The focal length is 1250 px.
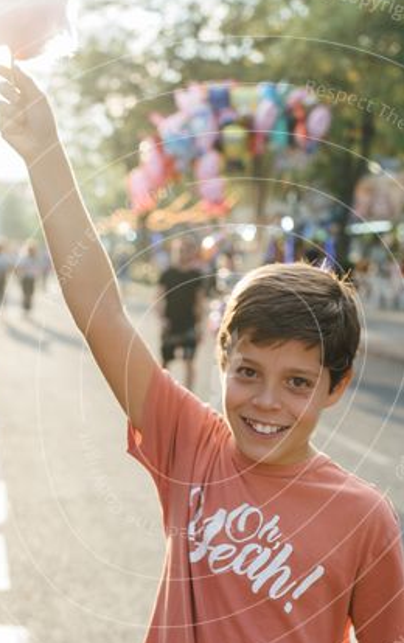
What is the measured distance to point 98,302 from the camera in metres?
1.97

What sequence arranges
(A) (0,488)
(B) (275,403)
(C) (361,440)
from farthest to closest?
(C) (361,440), (A) (0,488), (B) (275,403)

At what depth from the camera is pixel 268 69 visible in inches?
464

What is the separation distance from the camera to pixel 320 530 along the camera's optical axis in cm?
187

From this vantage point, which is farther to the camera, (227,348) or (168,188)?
(168,188)

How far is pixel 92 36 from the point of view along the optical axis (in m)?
4.39

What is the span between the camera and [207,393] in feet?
42.2

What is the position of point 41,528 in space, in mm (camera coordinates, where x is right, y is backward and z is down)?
(-985, -7624, 1269)

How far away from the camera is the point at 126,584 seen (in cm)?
628

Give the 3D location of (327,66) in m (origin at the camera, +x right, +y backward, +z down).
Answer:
(1.17, -11.94, -2.39)

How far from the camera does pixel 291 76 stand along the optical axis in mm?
11005

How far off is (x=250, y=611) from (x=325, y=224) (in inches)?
707

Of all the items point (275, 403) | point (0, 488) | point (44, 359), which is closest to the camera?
point (275, 403)

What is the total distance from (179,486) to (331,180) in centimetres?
2611

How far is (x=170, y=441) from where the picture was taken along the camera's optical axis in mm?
2045

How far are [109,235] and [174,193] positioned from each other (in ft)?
3.59

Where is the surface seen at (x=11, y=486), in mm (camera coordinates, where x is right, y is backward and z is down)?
(-1336, -8767, 1161)

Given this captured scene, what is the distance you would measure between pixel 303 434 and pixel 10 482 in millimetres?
7243

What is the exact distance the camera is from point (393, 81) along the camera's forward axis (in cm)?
1378

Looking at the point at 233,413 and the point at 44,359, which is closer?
the point at 233,413

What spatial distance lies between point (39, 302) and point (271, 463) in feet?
113

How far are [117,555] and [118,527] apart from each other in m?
0.69

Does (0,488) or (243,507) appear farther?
(0,488)
